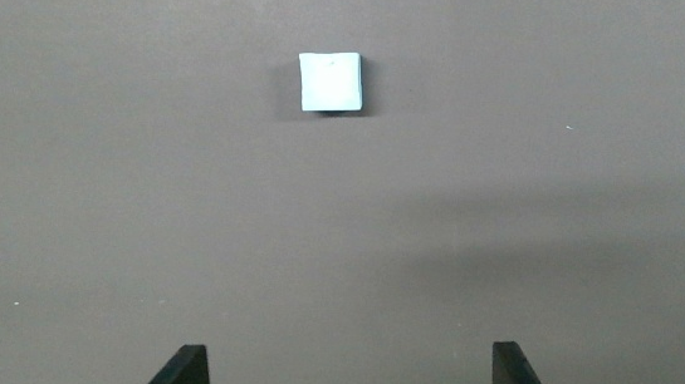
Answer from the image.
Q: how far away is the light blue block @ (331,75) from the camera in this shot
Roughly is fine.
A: Looks like 52 cm.
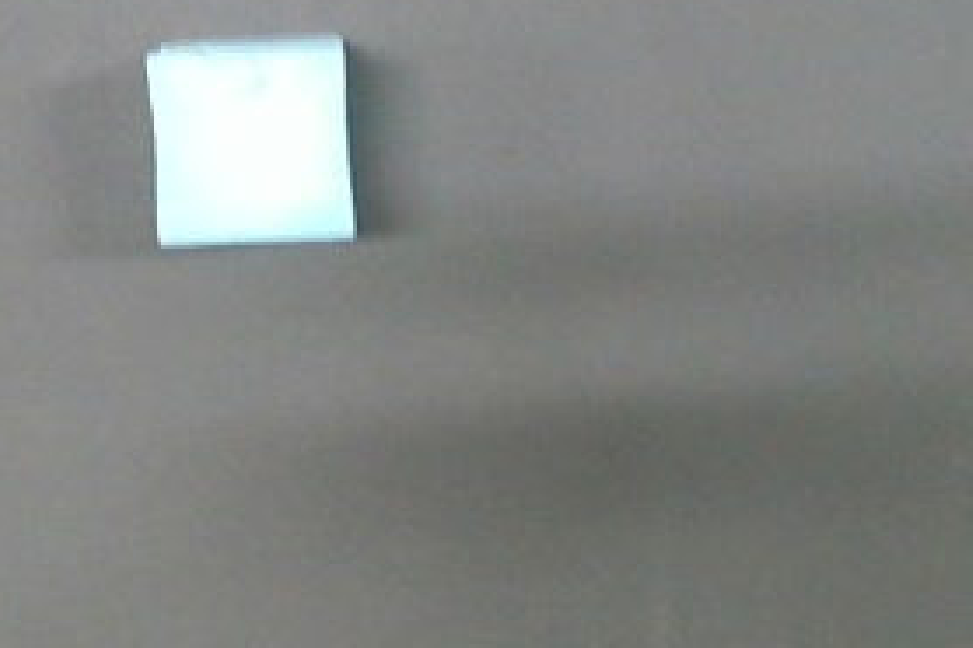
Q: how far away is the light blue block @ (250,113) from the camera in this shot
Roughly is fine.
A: Looks like 43 cm.
